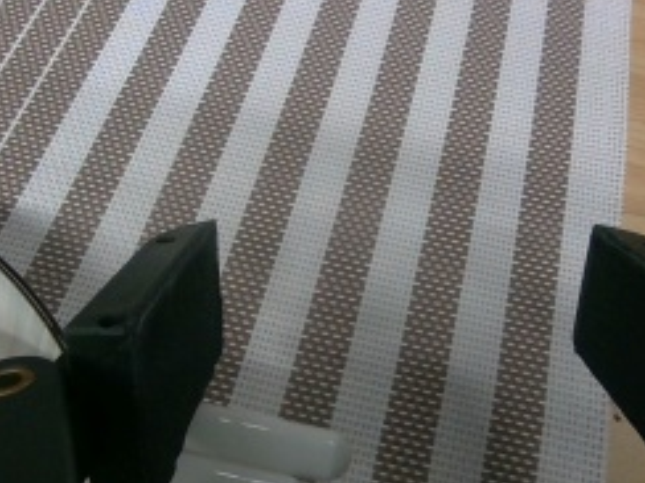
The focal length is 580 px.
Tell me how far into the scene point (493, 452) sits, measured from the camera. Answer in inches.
5

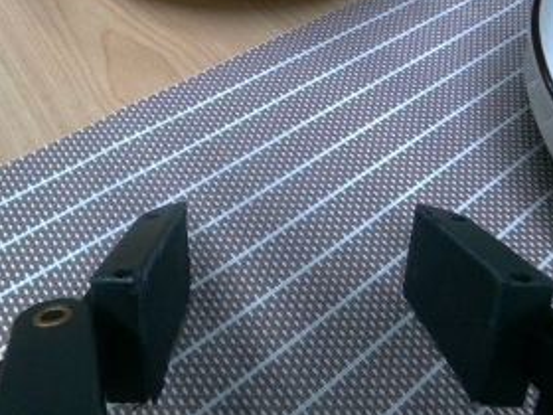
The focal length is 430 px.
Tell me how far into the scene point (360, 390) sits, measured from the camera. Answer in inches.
4

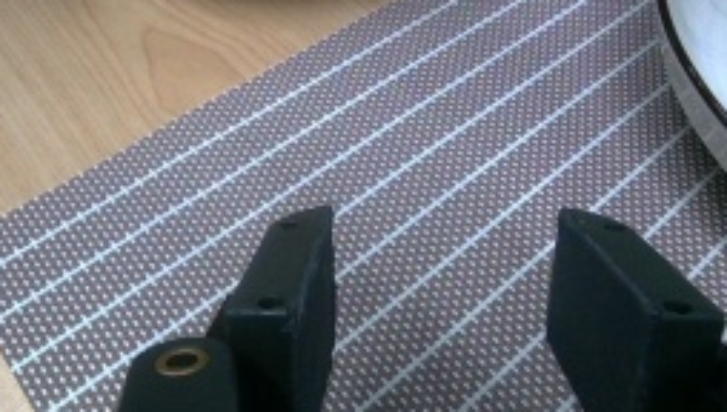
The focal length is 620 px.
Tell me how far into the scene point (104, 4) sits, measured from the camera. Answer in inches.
8

